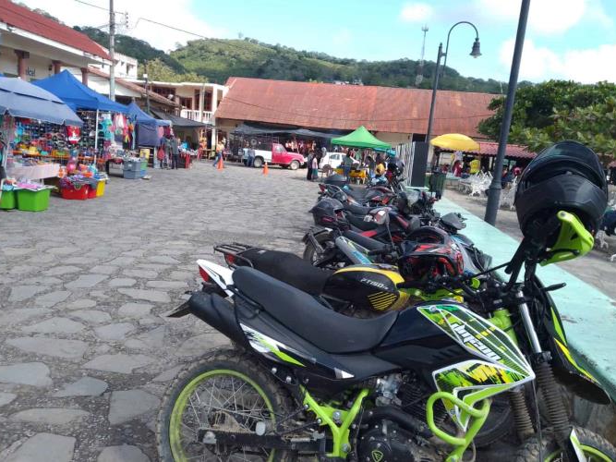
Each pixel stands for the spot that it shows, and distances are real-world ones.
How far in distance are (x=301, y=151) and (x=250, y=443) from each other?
3227 centimetres

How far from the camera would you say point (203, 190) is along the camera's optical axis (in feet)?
49.4

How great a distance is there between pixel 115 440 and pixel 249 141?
1246 inches

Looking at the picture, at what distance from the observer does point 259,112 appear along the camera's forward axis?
114 ft

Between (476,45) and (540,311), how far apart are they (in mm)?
17964

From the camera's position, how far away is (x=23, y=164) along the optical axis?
9.70 m

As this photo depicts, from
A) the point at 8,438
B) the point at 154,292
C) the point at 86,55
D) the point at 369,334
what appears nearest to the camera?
the point at 369,334

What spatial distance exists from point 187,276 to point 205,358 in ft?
11.4

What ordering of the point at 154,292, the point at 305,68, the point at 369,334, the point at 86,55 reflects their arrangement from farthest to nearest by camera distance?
the point at 305,68 → the point at 86,55 → the point at 154,292 → the point at 369,334

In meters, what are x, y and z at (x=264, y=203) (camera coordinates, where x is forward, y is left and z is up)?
(13.00, 1.17, 0.74)

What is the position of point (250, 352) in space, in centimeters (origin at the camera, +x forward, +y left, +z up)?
(226, 27, -57)

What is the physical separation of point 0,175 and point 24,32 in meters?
5.87

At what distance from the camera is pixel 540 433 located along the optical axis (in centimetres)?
203

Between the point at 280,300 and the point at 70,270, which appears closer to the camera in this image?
the point at 280,300

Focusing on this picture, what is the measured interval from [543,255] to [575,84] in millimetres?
31453

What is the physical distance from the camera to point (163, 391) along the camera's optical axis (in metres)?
3.25

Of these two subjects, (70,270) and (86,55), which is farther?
(86,55)

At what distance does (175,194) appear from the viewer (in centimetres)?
1357

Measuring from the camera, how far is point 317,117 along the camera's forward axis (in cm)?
3415

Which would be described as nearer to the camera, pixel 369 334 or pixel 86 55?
pixel 369 334

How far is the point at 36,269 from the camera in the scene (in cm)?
553

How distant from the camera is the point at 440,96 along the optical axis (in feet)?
117

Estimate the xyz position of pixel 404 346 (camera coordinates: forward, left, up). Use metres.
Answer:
(2.08, -0.42, -0.50)
